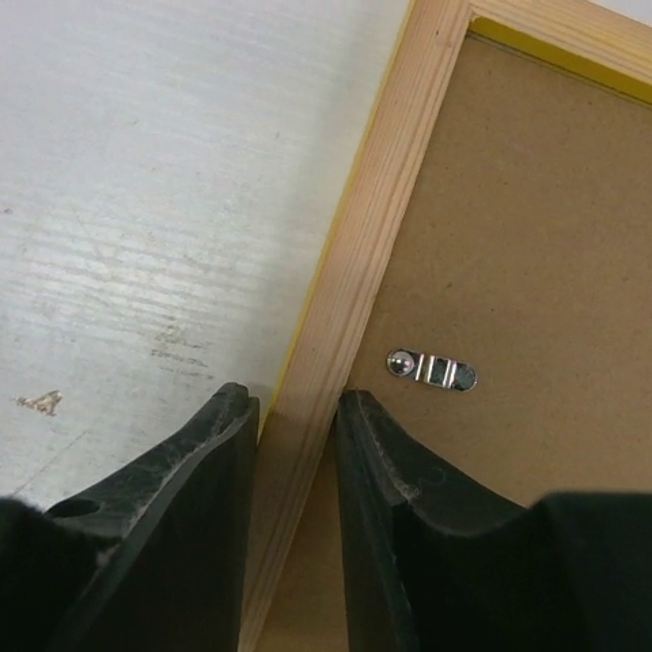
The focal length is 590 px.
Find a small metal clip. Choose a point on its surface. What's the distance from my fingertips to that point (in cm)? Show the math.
Where the fingertips would meet: pixel (293, 397), depth ≈ 14.9 cm
Small metal clip: pixel (431, 370), depth ≈ 15.4 cm
Forward = object depth - fingertip depth = 15.4 - 14.9 = 0.5 cm
Right of the fingertips ≈ 3.6 cm
Down from the fingertips ≈ -0.7 cm
Total distance = √(forward² + right² + down²) = √(0.5² + 3.6² + (-0.7)²) = 3.7 cm
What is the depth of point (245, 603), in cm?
14.9
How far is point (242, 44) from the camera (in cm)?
16.1
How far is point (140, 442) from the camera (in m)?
0.157
